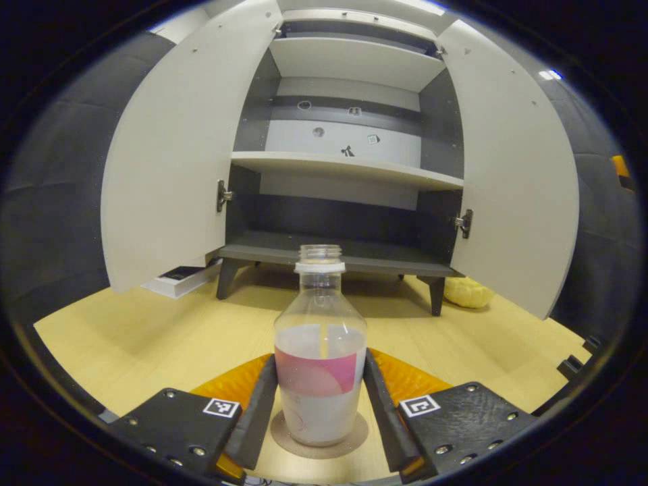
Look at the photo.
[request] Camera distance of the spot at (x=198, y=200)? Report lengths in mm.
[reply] 302 mm
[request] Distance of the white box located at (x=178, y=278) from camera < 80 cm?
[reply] yes
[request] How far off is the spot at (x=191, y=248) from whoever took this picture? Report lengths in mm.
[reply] 302 mm
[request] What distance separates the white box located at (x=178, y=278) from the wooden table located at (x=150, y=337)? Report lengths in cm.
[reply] 19.6 cm
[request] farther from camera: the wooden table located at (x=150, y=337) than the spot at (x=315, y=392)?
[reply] yes
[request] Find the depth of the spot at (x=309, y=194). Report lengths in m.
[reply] 0.608 m
